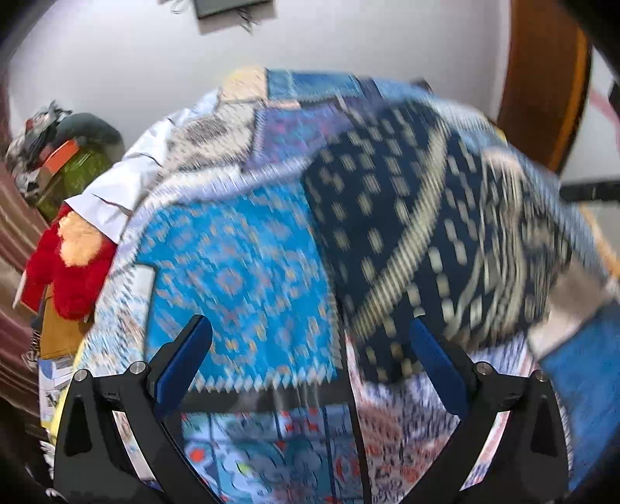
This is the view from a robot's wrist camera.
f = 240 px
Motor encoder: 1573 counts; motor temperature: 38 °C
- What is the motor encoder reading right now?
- The motor encoder reads 1573 counts.
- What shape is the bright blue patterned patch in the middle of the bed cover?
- It is roughly rectangular, with four sides.
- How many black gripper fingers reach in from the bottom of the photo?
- There are two gripper fingers.
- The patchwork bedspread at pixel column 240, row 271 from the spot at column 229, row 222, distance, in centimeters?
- 7.9 centimeters
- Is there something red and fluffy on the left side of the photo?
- Yes, there is.
